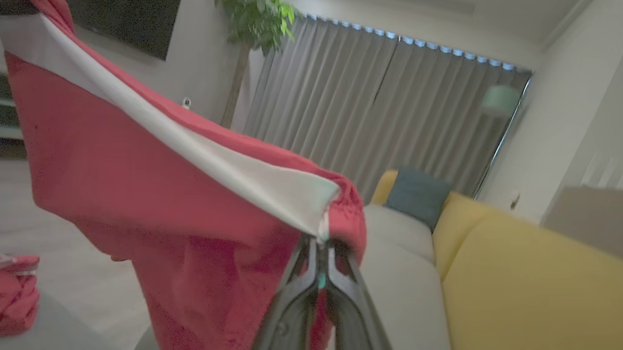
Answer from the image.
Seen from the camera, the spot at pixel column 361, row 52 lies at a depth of 3.709 m.
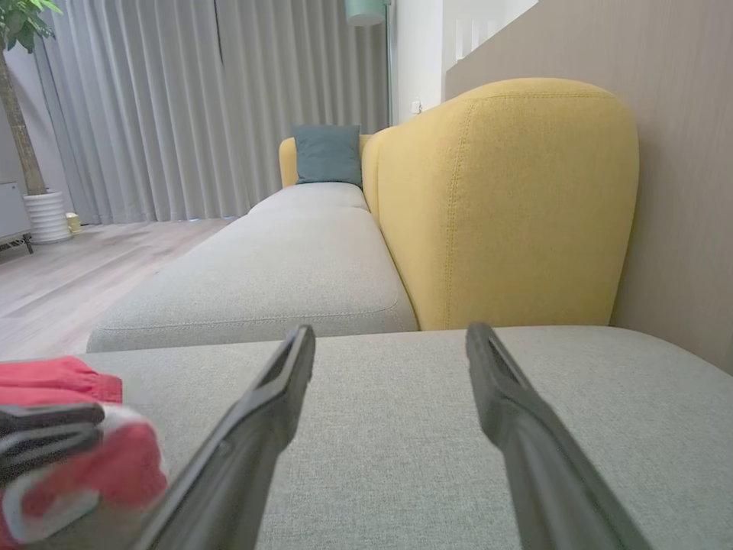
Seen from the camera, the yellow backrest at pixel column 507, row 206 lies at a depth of 0.524 m.
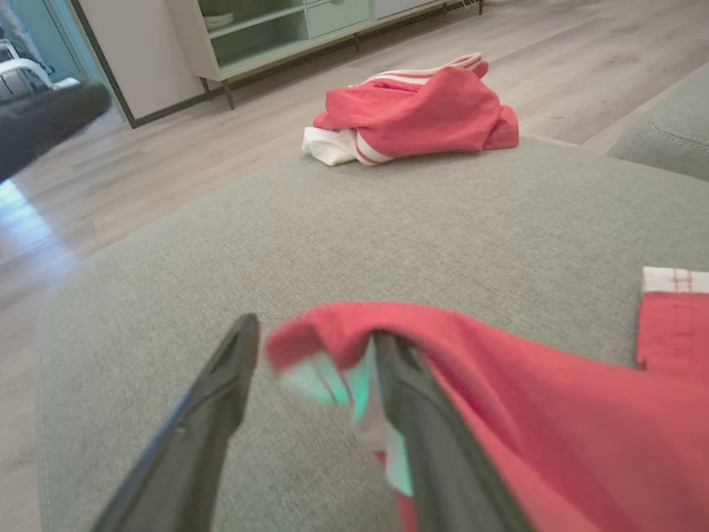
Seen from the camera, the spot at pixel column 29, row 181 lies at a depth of 1.568 m.
